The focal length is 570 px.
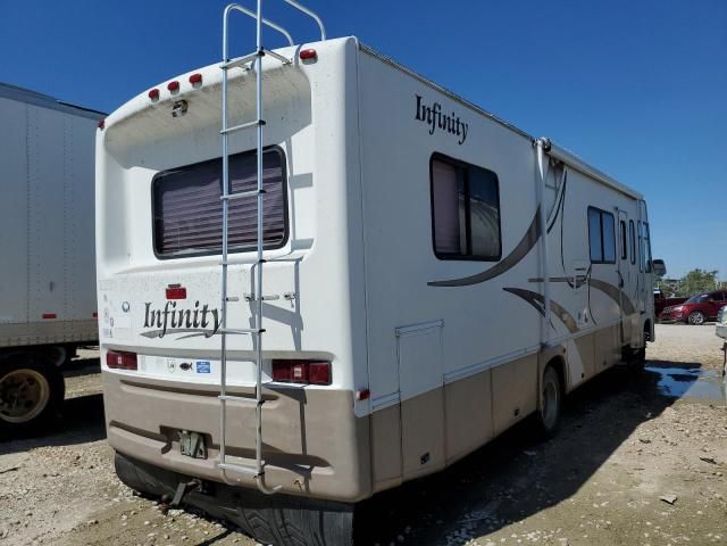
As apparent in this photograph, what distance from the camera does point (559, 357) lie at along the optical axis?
5938mm

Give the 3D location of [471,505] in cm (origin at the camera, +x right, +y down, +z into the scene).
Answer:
(81, 173, 425)

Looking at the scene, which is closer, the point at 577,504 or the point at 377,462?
the point at 377,462

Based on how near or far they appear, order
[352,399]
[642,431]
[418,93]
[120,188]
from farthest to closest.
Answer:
[642,431] → [120,188] → [418,93] → [352,399]

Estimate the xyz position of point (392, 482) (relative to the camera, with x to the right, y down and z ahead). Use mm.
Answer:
(165, 1195, 3252)

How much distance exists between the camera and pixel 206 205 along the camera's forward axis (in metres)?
3.94

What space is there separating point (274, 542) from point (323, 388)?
3.59 ft

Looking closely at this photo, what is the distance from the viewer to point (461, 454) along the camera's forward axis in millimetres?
3959

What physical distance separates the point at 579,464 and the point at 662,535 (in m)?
1.38

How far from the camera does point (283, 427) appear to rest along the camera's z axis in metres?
3.16

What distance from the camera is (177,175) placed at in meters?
4.07

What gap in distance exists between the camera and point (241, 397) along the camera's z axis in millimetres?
3283

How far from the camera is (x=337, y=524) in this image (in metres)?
3.12

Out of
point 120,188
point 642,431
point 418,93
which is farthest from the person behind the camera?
point 642,431

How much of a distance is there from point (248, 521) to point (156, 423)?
0.89 metres

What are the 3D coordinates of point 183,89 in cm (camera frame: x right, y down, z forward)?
(-117, -119, 369)

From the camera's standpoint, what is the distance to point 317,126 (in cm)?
312

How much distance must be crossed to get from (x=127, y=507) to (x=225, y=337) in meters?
2.02

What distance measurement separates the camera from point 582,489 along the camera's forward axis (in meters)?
4.56

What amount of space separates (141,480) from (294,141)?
8.81 ft

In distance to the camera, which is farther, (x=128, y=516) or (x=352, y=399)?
(x=128, y=516)

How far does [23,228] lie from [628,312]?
819 cm

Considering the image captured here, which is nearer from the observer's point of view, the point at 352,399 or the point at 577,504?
the point at 352,399
